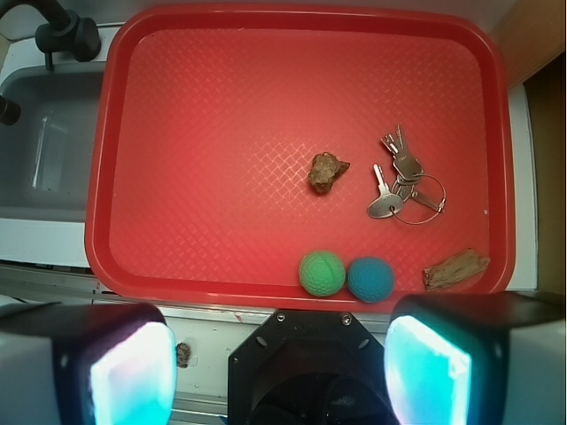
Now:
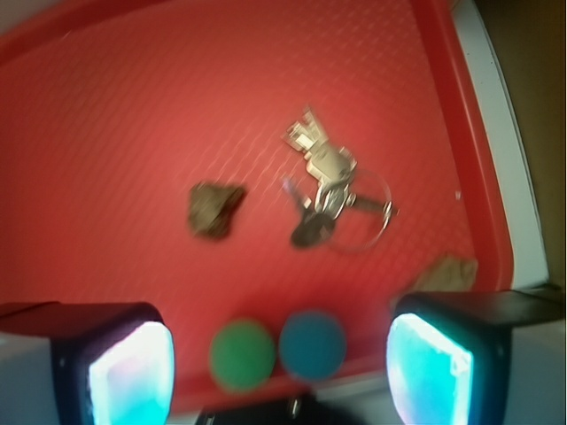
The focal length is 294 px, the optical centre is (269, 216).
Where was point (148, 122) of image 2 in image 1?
[290, 106]
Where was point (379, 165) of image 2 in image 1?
[438, 177]
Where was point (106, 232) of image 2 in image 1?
[242, 169]
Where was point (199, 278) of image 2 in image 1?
[299, 217]
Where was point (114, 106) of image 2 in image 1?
[270, 88]
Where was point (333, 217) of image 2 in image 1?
[400, 202]
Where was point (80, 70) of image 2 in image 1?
[250, 56]
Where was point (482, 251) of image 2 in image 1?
[494, 252]
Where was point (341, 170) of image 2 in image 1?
[412, 173]
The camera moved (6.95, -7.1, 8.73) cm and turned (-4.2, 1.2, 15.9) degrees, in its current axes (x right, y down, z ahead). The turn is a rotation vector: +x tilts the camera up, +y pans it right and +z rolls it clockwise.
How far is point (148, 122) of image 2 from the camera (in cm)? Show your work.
Match in image 1: (290, 106)
Lens distortion: small
Without the rotation = (290, 106) rotated by (4.2, -1.2, -15.9) degrees = (250, 80)
Shift in x = 250 - 148 = 102 px
Pixels from centre = 250 - 269 = -19 px
Depth = (focal length * move right - pixels from centre * move ahead) / shift = (294 * 6.95 - (-19) * 8.73) / 102 = (2043.3 - (-165.87)) / 102 = 2209.17 / 102 = 21.7 cm
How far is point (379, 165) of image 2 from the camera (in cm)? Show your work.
Match in image 1: (438, 177)
Lens distortion: small
Without the rotation = (438, 177) rotated by (4.2, -1.2, -15.9) degrees = (413, 111)
Shift in y = 111 - 165 = -54 px
Pixels from centre = 111 - 216 = -105 px
Depth = (focal length * move down - pixels from centre * move ahead) / shift = (294 * (-7.1) - (-105) * 8.73) / (-54) = (-2087.4 - (-916.65)) / (-54) = -1170.75 / (-54) = 21.7 cm
